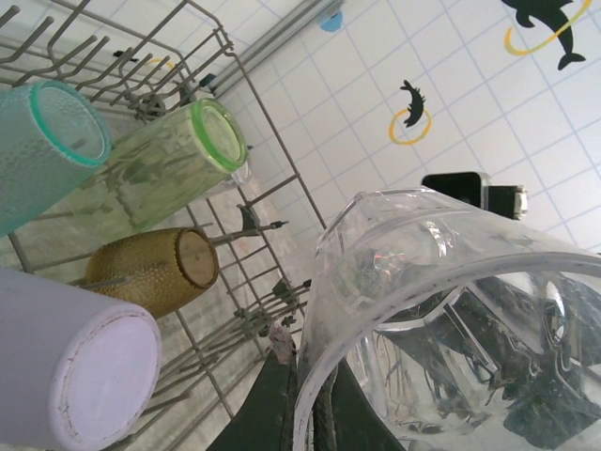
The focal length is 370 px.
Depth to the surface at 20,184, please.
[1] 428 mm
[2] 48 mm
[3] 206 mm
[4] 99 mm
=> [3]
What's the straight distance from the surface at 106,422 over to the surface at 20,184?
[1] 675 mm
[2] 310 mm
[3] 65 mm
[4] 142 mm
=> [4]
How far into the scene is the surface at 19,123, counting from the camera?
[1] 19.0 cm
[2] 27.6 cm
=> [1]
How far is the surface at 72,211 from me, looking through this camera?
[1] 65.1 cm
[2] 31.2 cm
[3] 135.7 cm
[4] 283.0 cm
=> [2]
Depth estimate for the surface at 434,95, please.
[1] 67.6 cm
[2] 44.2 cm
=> [1]
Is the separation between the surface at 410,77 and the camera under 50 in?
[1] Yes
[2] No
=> [1]
